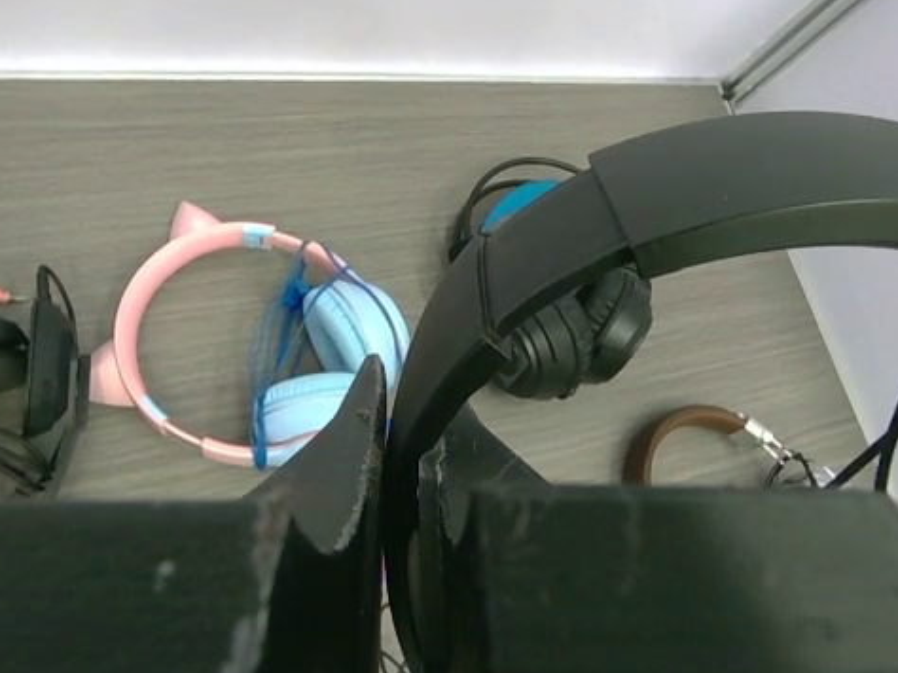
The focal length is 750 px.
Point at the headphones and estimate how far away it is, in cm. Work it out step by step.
Pixel: (351, 319)
Endpoints: (201, 452), (306, 244)
Size in pixels = sqrt((306 - 201)**2 + (452 - 244)**2) = 233 px
Real size ~ 17.3 cm
Depth = focal length * real size / size in pixels = 750 * 17.3 / 233 = 55.7 cm
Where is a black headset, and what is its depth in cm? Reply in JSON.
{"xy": [734, 186], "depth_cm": 7.6}
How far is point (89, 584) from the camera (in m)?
0.031
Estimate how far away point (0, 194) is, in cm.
54.4
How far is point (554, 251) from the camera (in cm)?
8.5
